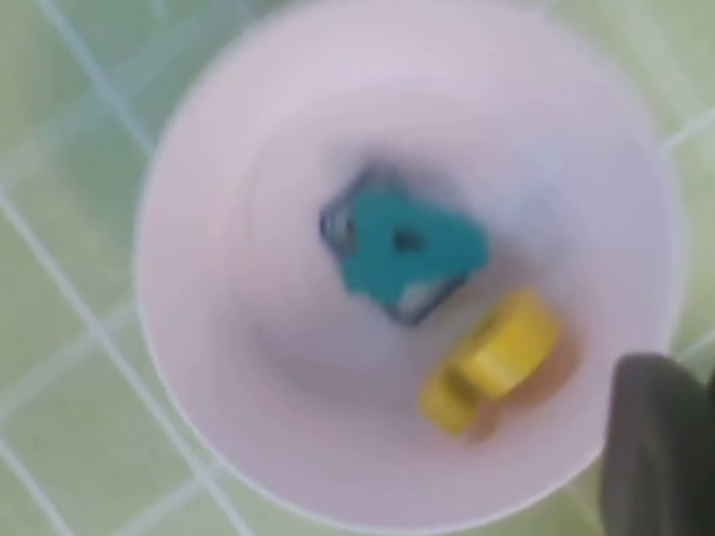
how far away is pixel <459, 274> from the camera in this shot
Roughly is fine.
28 centimeters.
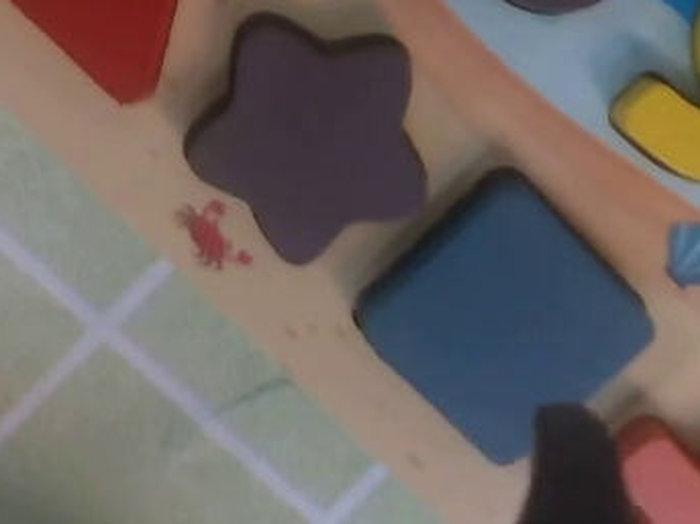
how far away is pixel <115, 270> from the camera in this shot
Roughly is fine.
19 centimeters.
